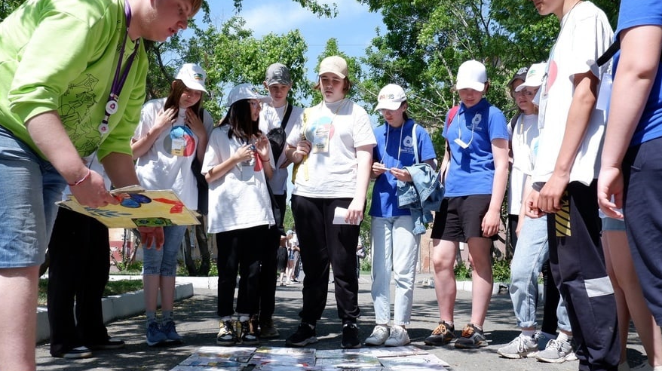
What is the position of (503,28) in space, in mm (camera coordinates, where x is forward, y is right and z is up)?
(15545, 4206, 3831)

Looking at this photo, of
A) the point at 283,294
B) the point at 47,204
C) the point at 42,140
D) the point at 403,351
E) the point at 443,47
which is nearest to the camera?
the point at 42,140

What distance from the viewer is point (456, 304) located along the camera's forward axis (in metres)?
9.86

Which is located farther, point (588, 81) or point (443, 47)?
point (443, 47)

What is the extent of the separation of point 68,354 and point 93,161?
1.39 metres

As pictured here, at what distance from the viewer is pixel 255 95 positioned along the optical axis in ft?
17.3

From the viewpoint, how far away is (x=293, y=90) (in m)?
21.0

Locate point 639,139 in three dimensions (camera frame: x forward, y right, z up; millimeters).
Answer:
(2311, 1134, 168)

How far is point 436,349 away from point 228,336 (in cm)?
161

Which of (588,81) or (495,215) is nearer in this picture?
(588,81)

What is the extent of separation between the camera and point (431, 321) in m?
7.15

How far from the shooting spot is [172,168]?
510 centimetres

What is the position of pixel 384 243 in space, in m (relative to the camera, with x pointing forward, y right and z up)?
(5.15, 0.43, -0.47)

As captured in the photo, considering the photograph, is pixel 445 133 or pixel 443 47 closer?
pixel 445 133

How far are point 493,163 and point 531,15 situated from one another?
23.7 feet

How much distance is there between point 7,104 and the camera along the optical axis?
2.65m

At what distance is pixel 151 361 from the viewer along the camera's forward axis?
165 inches

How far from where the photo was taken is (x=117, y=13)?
9.21 ft

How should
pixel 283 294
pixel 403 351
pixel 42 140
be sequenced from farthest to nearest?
pixel 283 294
pixel 403 351
pixel 42 140

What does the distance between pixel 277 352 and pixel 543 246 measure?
2.01 m

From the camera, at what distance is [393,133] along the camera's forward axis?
18.1 ft

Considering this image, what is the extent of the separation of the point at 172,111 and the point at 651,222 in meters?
3.78

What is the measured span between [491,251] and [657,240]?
2.92 m
